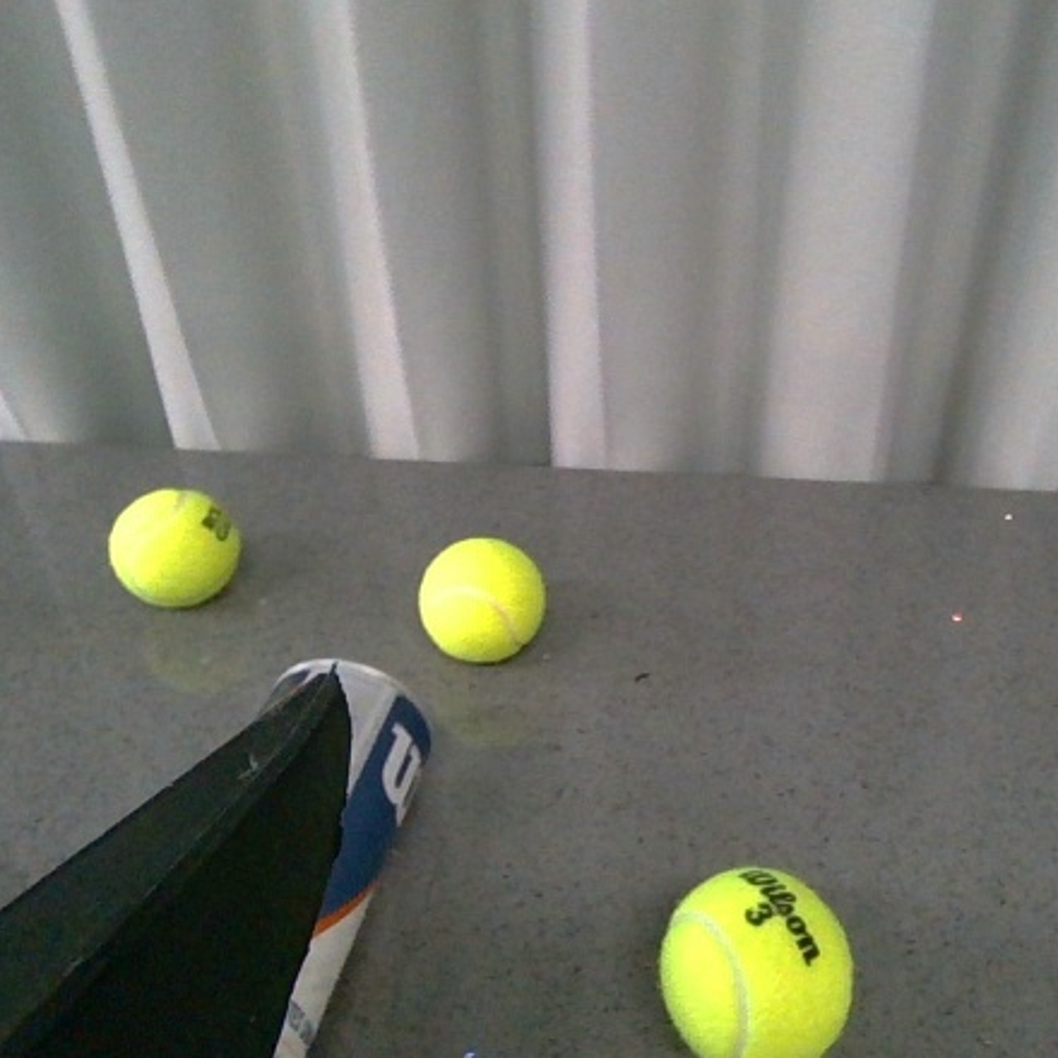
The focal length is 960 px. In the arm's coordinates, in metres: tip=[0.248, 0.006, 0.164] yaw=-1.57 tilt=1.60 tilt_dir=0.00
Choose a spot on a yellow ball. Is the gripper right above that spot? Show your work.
Yellow ball: pixel (758, 960)
Spot straight below the gripper: below the image
Gap right in the image ≈ 0.023 m
Gap up in the image ≈ 0.129 m
Image right, in the arm's axes = (cos(yaw), sin(yaw)) = (cos(-1.57), sin(-1.57)) = (0.001, -1.000)
Image up, in the arm's axes = (-sin(yaw), cos(yaw)) = (1.000, 0.001)
Move = gap right × image right + gap up × image up = 0.023 × (0.001, -1.000) + 0.129 × (1.000, 0.001) = (0.129, -0.023) m
Goal = tip + move = (0.248, 0.006) + (0.129, -0.023) = (0.377, -0.017) m
Distance to move = √(0.129² + (-0.023)²) = 0.131 m
Lined up (within 0.02 m)? 0.131 ≥ 0.02, so no
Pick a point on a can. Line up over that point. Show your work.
Can: pixel (364, 816)
Spot straight below the gripper: below the image
Gap right in the image ≈ -0.129 m
Gap up in the image ≈ 0.198 m
Image right, in the arm's axes = (cos(yaw), sin(yaw)) = (cos(-1.57), sin(-1.57)) = (0.001, -1.000)
Image up, in the arm's axes = (-sin(yaw), cos(yaw)) = (1.000, 0.001)
Move = gap right × image right + gap up × image up = -0.129 × (0.001, -1.000) + 0.198 × (1.000, 0.001) = (0.198, 0.129) m
Goal = tip + move = (0.248, 0.006) + (0.198, 0.129) = (0.446, 0.135) m
Distance to move = √(0.198² + 0.129²) = 0.236 m
Already lined up (within 0.02 m)? 0.236 ≥ 0.02, so no
